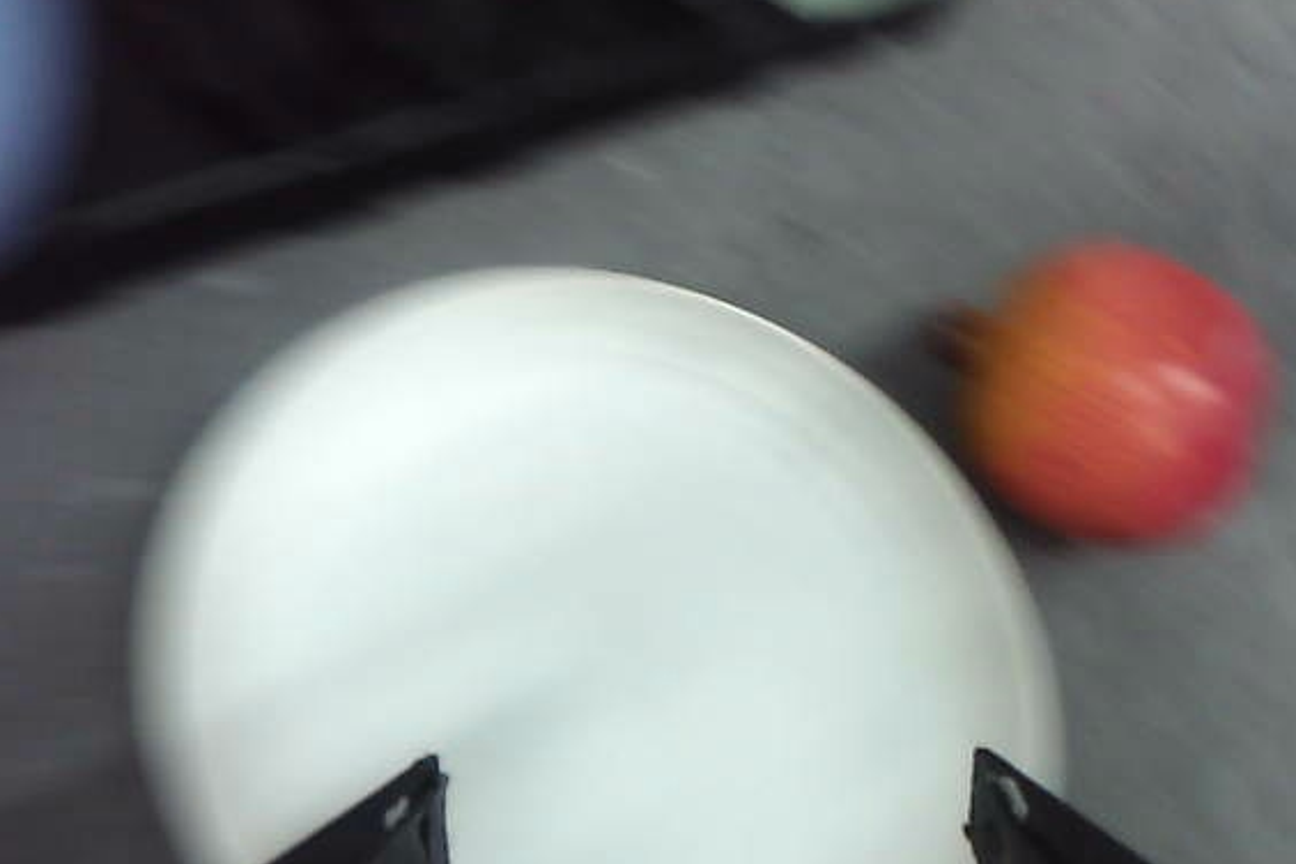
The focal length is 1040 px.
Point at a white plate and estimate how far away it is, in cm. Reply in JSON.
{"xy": [571, 531], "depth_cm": 27.6}
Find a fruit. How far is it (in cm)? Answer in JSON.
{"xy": [1117, 389], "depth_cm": 25.9}
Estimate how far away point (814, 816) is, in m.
0.261
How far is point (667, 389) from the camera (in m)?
0.295
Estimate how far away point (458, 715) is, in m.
0.249
